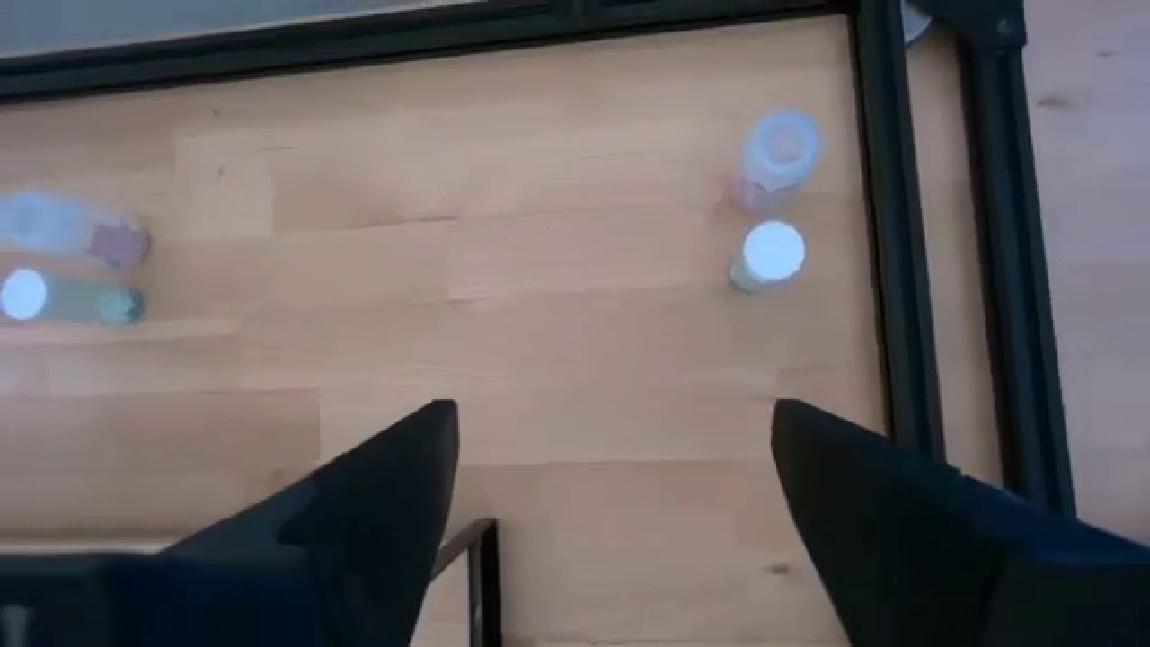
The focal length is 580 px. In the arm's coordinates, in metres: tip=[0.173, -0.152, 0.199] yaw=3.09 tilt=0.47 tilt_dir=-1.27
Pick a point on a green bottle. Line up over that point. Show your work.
Green bottle: at (769, 256)
Spot straight below the gripper: (661, 386)
Gap right in the picture ≈ 0.050 m
Gap up in the picture ≈ 0.060 m
Picture right, in the arm's axes = (cos(yaw), sin(yaw)) = (cos(3.09), sin(3.09)) = (-0.999, 0.052)
Picture up, in the arm's axes = (-sin(yaw), cos(yaw)) = (-0.052, -0.999)
Move = gap right · picture right + gap up · picture up = 0.050 · (-0.999, 0.052) + 0.060 · (-0.052, -0.999) = (-0.053, -0.057) m
Goal = tip + move = (0.173, -0.152) + (-0.053, -0.057) = (0.120, -0.209) m
Distance to move = √((-0.053)² + (-0.057)²) = 0.078 m
Already lined up (within 0.02 m)? 0.078 ≥ 0.02, so no
